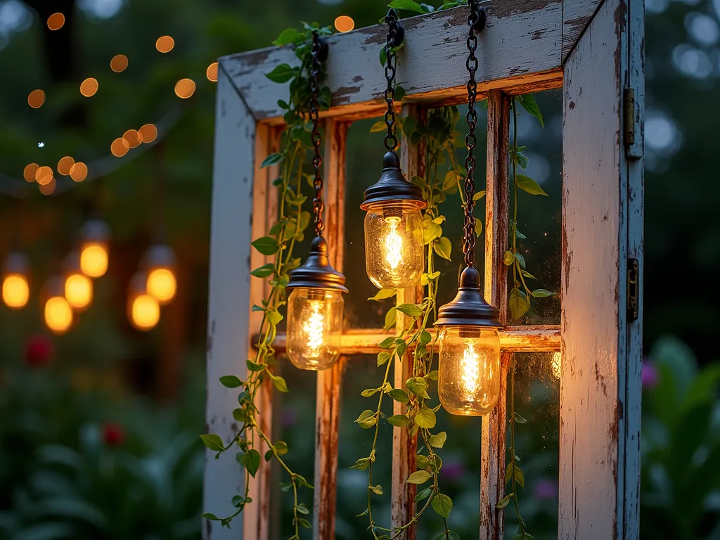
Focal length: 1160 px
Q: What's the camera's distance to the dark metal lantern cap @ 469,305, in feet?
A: 4.9 ft
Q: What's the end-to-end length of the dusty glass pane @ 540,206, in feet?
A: 1.1 ft
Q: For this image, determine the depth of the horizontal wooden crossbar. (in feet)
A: 5.2 ft
